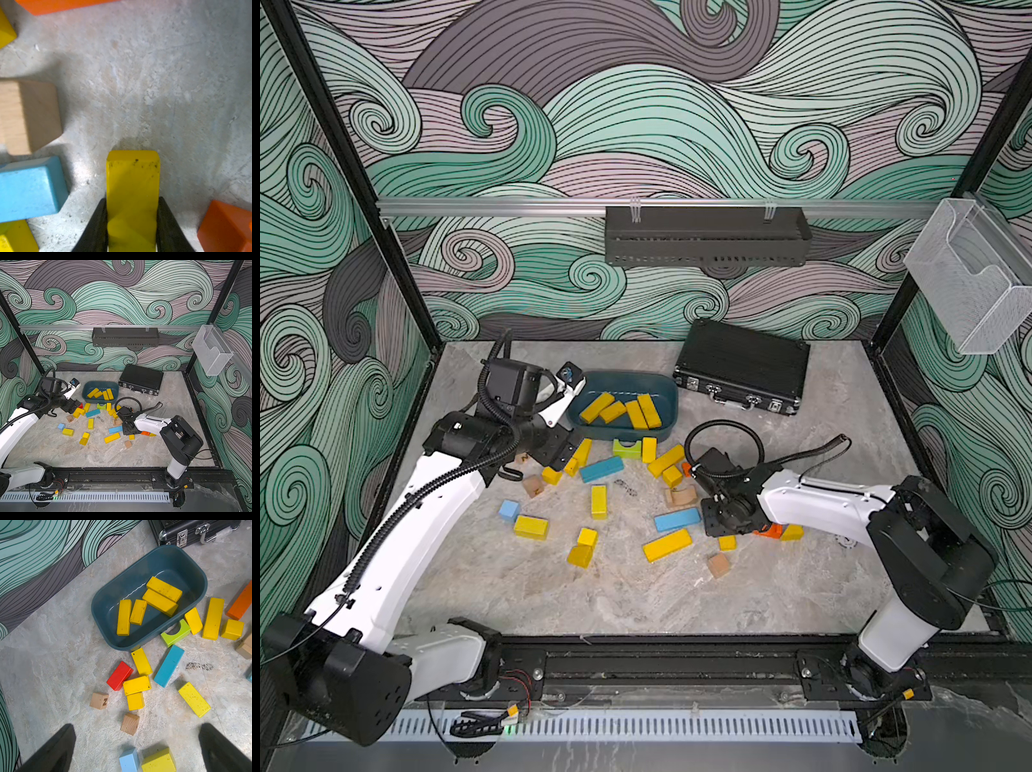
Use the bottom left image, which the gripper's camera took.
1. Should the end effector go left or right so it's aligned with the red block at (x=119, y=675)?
left
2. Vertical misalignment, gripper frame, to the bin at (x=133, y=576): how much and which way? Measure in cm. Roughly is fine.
8 centimetres up
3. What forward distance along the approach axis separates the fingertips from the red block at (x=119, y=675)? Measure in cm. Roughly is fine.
19 centimetres
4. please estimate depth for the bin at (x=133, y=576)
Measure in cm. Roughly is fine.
35 centimetres
